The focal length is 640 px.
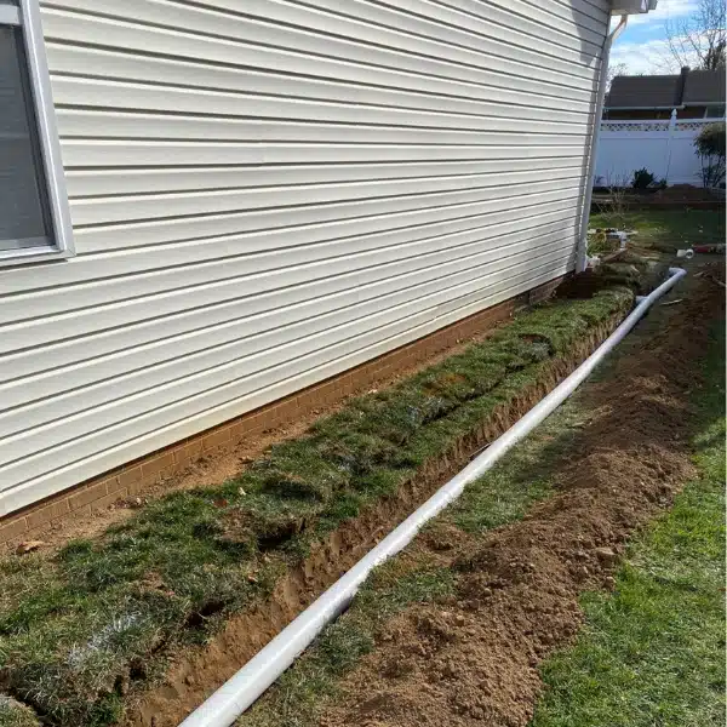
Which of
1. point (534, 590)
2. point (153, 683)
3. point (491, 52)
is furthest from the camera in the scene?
point (491, 52)

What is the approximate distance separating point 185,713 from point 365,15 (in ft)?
16.0

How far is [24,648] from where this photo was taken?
2564mm

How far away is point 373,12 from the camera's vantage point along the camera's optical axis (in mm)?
5133

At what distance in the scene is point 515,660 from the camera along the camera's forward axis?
2771 mm

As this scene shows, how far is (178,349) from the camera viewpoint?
414 cm

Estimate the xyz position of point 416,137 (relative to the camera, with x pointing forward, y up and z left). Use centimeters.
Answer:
(602, 213, -50)

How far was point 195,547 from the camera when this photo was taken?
3322 millimetres

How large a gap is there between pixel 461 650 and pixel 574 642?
1.96ft

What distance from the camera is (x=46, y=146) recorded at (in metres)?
3.18

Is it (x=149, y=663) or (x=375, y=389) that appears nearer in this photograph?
(x=149, y=663)

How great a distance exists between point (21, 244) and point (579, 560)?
3337 millimetres

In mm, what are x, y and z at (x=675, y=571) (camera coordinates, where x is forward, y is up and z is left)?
(3508, -1141, -1713)

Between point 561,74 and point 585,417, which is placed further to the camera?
point 561,74

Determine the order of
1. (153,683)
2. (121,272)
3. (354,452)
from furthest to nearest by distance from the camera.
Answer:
(354,452), (121,272), (153,683)

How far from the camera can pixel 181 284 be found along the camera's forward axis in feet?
13.3

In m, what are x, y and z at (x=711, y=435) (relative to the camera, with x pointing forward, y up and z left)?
(5.17, -0.58, -2.82)

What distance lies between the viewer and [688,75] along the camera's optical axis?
3450 cm

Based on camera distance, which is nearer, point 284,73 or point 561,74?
point 284,73

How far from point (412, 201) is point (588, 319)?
3208 millimetres

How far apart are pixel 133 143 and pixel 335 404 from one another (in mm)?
2707

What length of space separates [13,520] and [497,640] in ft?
8.38

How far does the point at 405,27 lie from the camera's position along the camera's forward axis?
5543 mm
